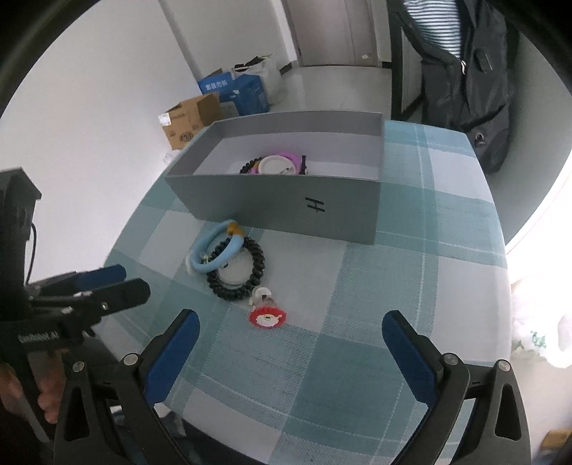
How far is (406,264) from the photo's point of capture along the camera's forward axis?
0.14m

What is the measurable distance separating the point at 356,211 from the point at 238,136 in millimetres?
167

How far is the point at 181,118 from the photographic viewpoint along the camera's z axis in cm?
75.6

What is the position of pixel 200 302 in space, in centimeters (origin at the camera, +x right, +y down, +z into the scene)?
(-7.4, 4.4, 16.4)

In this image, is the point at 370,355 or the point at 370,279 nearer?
the point at 370,355

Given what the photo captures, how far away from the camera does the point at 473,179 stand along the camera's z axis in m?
0.17

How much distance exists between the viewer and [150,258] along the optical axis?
204 millimetres

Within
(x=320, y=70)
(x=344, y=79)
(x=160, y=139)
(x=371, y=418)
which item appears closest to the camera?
(x=371, y=418)

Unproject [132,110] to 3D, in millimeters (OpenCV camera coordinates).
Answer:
(-731, -626, 657)

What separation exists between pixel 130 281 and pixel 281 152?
0.19 metres

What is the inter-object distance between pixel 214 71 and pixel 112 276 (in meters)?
1.46

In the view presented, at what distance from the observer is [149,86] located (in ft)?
2.21

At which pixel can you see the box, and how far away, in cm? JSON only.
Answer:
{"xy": [286, 210], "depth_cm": 15.5}

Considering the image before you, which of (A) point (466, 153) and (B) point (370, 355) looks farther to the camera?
(A) point (466, 153)

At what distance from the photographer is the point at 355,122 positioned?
16.7 centimetres

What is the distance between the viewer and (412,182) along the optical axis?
0.595ft

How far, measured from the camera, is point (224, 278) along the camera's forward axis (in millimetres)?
170

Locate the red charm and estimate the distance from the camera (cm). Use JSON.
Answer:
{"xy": [267, 317], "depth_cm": 13.3}

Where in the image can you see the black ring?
(235, 270)

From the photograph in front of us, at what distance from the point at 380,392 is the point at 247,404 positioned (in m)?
0.09
